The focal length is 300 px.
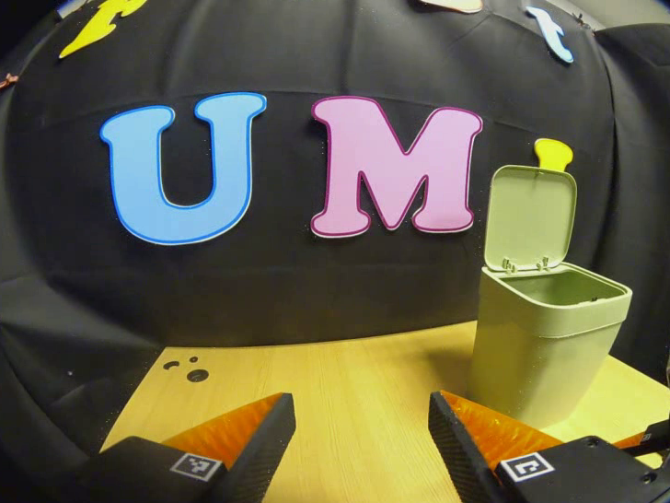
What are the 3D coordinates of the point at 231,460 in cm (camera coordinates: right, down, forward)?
(-3.8, 8.1, 7.3)

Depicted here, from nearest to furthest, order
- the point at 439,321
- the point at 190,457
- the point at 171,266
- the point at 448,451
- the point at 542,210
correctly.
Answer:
the point at 190,457
the point at 448,451
the point at 542,210
the point at 171,266
the point at 439,321

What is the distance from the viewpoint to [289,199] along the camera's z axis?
0.515 meters

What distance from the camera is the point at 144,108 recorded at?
1.317ft

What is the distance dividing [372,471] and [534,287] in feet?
1.469

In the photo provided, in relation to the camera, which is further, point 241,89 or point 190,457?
point 241,89

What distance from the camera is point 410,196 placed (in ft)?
1.796

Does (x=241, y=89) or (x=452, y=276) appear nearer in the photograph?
(x=241, y=89)

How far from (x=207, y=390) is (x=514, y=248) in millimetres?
673

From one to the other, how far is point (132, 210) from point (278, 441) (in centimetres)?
53.3

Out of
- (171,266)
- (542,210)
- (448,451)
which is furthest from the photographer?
(171,266)

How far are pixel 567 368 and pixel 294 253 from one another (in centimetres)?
51.6

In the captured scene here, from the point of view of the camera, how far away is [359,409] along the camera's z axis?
45.8cm

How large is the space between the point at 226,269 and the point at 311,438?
0.388m

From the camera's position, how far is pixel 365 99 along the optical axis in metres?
0.468

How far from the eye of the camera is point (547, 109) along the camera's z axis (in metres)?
0.510

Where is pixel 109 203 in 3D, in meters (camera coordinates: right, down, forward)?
(-0.443, -0.115, 0.445)

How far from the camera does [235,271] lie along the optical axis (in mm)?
561

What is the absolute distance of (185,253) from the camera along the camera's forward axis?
52.1cm

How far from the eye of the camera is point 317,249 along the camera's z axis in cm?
56.7

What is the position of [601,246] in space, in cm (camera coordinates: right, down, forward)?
(87.2, -3.9, 67.5)

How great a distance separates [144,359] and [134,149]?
59.8 centimetres

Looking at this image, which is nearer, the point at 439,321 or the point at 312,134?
the point at 312,134
